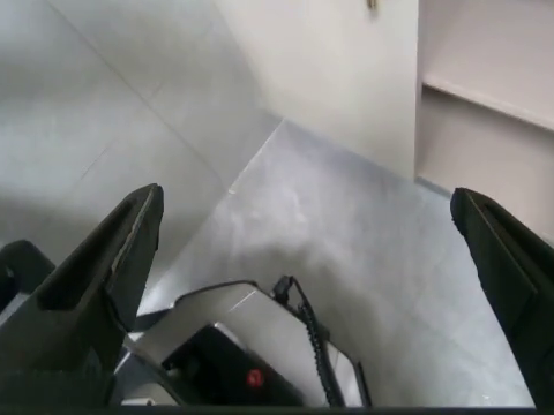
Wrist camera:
Estimate depth: point column 495, row 337. Answer in metres.
That's 0.70 m.
Estimate depth: point column 323, row 303. Answer in metres.
That's 0.85 m.
Estimate depth: point column 382, row 332. Answer in metres.
That's 0.79 m.
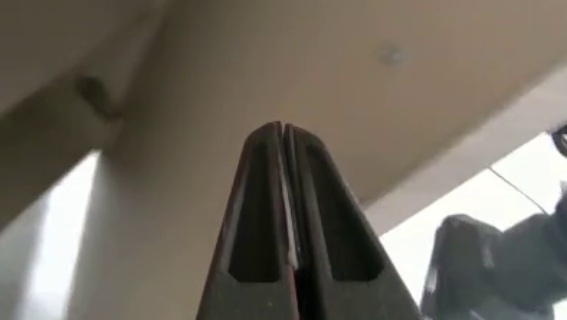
Estimate depth: point column 515, row 258. Answer in metres.
That's 0.44 m.
Estimate depth: point column 117, row 92. Answer in metres.
That's 0.57 m.
Estimate depth: point column 495, row 273. Answer in metres.
That's 0.45 m.
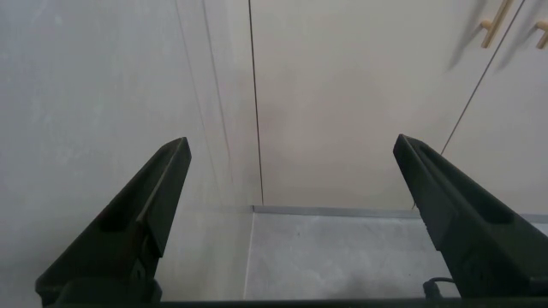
Estimate depth: point column 330, row 217. Answer in metres.
That's 0.79 m.
Estimate depth: point column 546, row 181. Answer in metres.
That's 0.59 m.
Estimate depth: point column 497, row 60. Answer in metres.
That's 0.41 m.
